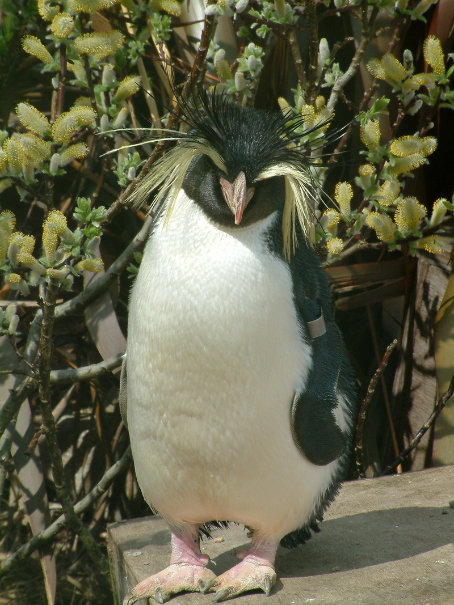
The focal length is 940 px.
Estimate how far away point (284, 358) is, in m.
0.784
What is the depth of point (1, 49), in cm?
110.9
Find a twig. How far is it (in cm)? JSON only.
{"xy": [53, 432], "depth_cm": 98.9}
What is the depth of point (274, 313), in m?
0.776
